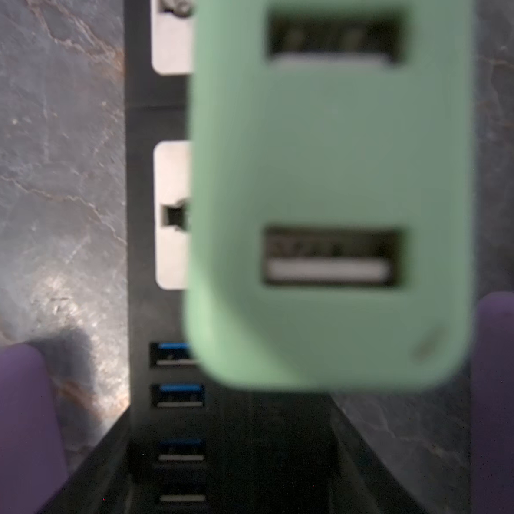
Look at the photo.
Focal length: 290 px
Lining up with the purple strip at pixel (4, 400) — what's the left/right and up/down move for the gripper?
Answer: left 7 cm, up 1 cm
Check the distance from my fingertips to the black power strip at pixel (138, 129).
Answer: 8 cm
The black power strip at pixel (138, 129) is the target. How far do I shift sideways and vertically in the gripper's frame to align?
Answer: left 2 cm, up 8 cm
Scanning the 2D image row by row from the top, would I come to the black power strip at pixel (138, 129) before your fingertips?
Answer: yes
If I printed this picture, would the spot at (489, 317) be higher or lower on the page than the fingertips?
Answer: higher
